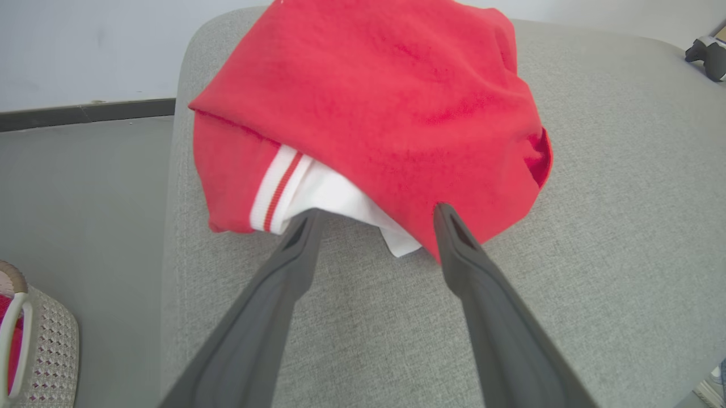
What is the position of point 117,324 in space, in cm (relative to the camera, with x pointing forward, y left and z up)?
(42.4, 38.4, -19.2)

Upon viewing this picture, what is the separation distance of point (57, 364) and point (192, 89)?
1.259 ft

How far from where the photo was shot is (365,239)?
163mm

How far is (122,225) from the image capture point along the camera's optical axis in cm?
50.7

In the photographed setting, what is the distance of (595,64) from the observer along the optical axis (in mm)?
336

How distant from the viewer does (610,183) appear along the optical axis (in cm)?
23.0

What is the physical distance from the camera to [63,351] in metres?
0.335

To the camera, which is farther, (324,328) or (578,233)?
(578,233)

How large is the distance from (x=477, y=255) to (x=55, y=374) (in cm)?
50.3

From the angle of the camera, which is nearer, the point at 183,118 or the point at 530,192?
the point at 530,192

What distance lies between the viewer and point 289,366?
13.1 centimetres

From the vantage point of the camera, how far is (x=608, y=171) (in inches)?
9.31

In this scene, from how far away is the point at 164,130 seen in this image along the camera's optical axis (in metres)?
0.633

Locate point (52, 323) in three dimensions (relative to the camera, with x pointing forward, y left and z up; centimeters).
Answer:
(33.4, 39.4, -15.4)

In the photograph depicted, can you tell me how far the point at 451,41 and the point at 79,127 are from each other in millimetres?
816

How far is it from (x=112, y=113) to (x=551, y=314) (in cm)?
87.0

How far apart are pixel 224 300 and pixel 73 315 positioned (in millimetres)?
485

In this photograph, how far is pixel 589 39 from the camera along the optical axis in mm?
374

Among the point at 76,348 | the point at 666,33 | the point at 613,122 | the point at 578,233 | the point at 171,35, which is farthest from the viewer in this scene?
the point at 666,33

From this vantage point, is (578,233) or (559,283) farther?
(578,233)

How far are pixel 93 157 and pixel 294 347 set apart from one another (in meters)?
0.705

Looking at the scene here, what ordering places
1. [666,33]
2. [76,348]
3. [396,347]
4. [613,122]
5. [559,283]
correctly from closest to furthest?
[396,347], [559,283], [613,122], [76,348], [666,33]

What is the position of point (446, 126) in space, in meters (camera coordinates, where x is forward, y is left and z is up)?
(0.152, -0.045, 0.041)
